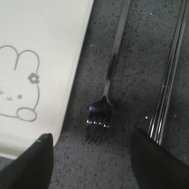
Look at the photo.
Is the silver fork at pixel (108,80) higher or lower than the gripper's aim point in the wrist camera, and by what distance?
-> 0.7 centimetres up
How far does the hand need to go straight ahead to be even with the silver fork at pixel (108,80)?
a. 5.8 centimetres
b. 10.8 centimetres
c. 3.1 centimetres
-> b
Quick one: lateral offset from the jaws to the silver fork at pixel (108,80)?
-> 1.7 centimetres to the right
